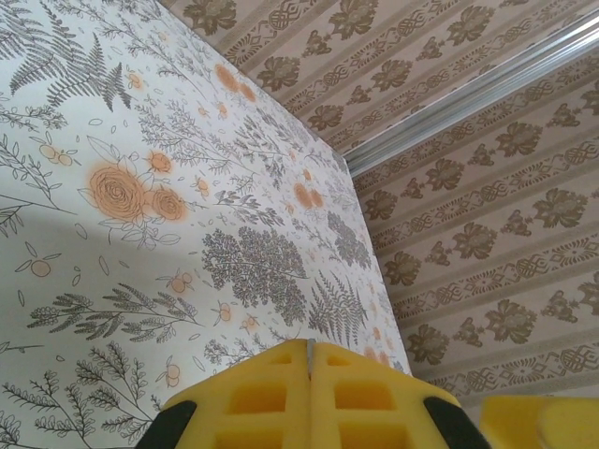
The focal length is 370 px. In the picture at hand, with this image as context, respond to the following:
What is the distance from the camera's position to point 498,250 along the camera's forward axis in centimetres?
59.4

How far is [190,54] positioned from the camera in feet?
1.36

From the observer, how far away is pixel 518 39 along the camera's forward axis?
1.973 ft

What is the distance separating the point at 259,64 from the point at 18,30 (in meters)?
0.34

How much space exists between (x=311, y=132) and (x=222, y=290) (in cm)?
40.9

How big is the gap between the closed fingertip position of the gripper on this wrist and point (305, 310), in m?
0.30

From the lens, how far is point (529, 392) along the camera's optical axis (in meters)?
0.52

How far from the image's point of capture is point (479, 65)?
0.64m

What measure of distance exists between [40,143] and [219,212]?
5.86 inches

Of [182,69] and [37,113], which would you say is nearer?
[37,113]

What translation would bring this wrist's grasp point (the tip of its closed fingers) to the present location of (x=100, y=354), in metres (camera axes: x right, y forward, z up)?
(-0.114, 0.107, -0.038)

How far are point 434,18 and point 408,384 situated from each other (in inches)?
23.77

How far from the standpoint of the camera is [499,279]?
22.92 inches

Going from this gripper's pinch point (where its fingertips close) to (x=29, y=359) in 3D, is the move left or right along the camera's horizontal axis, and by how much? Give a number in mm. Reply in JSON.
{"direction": "left", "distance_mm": 133}

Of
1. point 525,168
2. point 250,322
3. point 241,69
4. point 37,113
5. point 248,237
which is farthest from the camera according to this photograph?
point 525,168

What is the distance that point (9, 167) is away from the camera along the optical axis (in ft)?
0.66

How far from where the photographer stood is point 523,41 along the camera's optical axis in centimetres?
60.6

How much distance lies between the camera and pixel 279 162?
48.8 cm

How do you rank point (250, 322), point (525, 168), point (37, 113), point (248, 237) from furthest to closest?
point (525, 168) > point (248, 237) > point (250, 322) > point (37, 113)

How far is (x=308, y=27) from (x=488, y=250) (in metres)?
0.45

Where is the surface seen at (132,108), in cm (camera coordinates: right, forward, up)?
(-14.2, 30.1, 9.7)

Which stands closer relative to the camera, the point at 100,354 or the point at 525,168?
the point at 100,354

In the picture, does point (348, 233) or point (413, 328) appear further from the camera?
point (413, 328)

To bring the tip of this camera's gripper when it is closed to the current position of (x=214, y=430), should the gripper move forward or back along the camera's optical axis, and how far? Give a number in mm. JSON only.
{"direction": "back", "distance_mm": 36}

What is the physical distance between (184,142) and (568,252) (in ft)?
1.82

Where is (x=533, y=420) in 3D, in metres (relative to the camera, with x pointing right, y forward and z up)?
(0.079, 0.123, -0.066)

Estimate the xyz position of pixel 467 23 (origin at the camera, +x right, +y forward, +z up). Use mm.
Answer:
(254, 555, 310)
